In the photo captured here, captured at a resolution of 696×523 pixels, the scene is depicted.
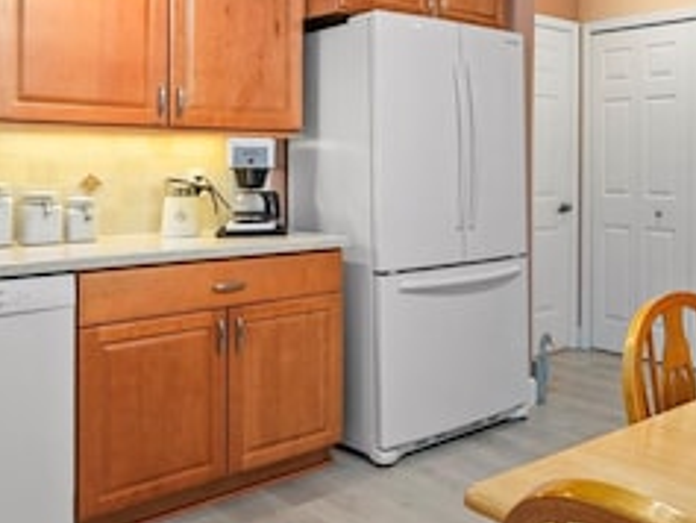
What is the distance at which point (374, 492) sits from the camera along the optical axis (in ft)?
9.94

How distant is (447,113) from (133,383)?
1.49m

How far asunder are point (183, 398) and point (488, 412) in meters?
1.29

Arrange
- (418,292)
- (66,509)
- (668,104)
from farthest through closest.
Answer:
(668,104) → (418,292) → (66,509)

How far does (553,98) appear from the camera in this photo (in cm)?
466

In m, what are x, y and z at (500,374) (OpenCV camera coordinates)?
(0.69, 0.49, 3.53)

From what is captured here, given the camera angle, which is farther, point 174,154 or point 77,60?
point 174,154

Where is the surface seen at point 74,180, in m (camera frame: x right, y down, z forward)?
(-0.94, -0.32, 3.24)

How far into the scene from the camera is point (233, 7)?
10.3ft

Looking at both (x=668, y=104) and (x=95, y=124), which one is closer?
(x=95, y=124)

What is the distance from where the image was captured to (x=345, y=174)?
129 inches

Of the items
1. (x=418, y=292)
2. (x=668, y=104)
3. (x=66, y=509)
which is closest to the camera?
(x=66, y=509)

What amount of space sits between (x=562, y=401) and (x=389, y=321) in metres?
1.22

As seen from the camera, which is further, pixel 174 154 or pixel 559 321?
pixel 559 321

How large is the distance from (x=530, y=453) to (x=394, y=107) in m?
1.49

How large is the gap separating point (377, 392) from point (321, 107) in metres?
1.17

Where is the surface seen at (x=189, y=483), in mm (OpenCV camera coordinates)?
(-469, 707, 2952)

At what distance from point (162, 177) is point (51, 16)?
31.2 inches

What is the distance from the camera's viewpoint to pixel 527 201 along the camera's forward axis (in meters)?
3.57

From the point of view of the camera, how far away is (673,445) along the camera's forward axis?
48.8 inches

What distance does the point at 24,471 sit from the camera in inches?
104

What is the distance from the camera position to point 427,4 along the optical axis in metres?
3.28

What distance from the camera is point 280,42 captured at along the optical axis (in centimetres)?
326
